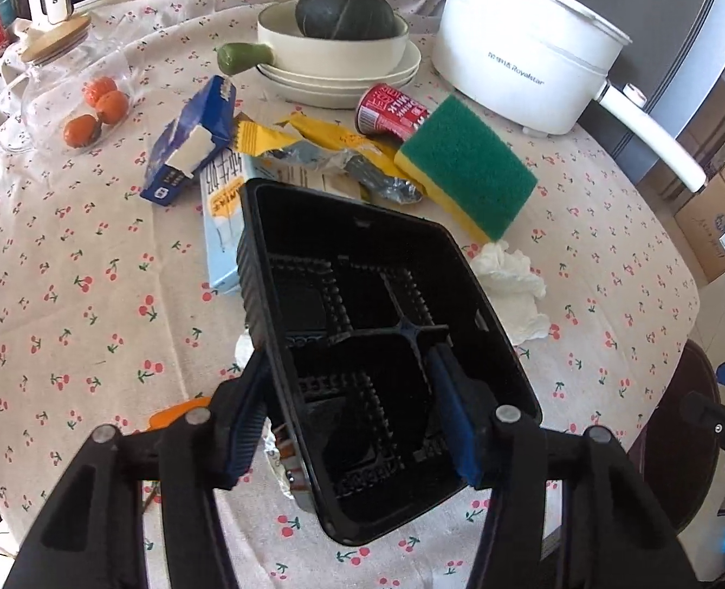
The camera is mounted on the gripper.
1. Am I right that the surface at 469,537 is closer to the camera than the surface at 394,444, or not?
no
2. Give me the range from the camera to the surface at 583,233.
about 268 mm
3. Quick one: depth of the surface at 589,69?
about 230 mm
